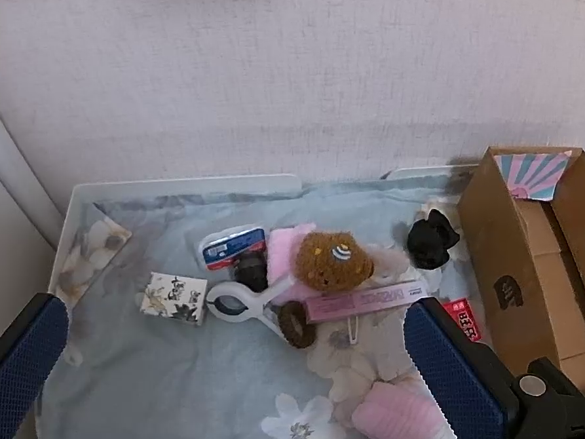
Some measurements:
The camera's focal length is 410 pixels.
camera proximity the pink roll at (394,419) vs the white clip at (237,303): pink roll
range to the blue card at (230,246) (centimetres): 43.8
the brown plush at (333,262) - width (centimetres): 5.8
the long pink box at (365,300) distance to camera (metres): 0.397
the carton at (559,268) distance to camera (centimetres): 39.8
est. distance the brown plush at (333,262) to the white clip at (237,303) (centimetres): 11.5
